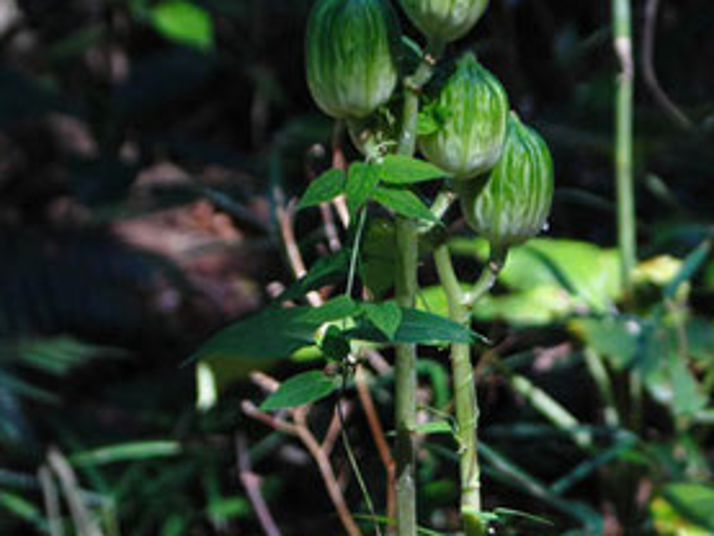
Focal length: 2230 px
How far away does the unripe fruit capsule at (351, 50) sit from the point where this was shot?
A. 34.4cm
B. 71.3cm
B
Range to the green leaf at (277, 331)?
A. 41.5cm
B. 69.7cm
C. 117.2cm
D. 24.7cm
B
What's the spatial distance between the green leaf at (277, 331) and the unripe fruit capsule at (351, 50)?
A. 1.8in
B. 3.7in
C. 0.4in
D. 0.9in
B
